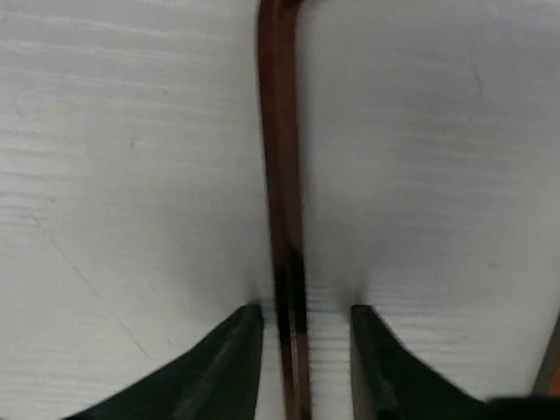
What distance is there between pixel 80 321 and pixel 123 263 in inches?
0.86

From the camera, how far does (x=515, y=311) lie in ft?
0.486

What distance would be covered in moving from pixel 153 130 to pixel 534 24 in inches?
3.23

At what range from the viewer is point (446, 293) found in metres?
0.145

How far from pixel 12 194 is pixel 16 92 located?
23mm

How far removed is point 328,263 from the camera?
0.460ft

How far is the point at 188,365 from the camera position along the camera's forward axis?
0.324ft

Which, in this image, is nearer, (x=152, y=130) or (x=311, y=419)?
(x=152, y=130)

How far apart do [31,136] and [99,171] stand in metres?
0.015

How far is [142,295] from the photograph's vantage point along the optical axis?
0.471 ft

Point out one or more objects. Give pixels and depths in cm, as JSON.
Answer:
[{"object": "dark reddish-brown hex key", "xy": [280, 140], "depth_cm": 12.4}]

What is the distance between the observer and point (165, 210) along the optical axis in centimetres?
13.3

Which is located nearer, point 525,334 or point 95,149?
point 95,149

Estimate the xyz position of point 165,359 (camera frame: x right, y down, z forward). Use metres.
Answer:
(-0.031, 0.040, 0.153)

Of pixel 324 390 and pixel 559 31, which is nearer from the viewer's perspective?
pixel 559 31

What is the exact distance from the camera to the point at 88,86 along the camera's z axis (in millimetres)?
120

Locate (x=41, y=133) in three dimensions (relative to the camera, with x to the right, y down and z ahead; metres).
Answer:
(-0.050, -0.016, 0.125)

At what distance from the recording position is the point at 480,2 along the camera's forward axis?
0.372ft
